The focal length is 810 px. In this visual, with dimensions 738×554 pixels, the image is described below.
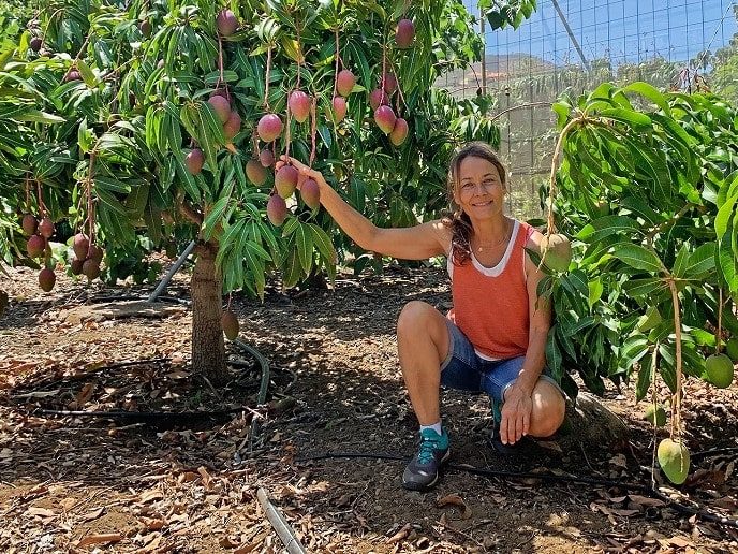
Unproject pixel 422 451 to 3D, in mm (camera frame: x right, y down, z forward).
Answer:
(153, 503, 2345)

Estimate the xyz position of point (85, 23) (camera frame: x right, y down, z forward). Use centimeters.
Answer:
(-111, -99, 317)

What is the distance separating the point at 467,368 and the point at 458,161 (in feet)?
2.02

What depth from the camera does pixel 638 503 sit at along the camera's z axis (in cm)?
223

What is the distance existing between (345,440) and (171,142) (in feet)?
3.79

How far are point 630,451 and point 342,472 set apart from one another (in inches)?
36.3

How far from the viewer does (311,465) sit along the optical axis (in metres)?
2.52

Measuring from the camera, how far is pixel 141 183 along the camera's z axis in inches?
98.3

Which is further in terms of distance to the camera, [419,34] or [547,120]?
[547,120]

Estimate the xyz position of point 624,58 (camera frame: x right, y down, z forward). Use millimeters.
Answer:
(1665, -1421, 5299)

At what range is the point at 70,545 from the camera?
2.10 metres

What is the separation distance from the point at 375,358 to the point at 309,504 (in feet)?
5.35

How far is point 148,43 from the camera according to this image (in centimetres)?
240

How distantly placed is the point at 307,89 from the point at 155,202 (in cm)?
73

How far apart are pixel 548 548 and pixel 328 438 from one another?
0.95 metres

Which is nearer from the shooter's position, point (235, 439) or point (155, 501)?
point (155, 501)

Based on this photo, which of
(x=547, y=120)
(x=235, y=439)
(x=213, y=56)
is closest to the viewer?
(x=213, y=56)

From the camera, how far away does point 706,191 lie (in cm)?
183

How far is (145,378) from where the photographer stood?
3.50m

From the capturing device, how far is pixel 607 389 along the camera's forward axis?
326 cm

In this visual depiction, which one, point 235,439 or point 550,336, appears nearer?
point 550,336

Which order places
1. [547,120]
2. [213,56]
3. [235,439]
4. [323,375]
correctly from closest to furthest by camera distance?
[213,56] → [235,439] → [323,375] → [547,120]

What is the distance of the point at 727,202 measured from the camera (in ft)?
5.02
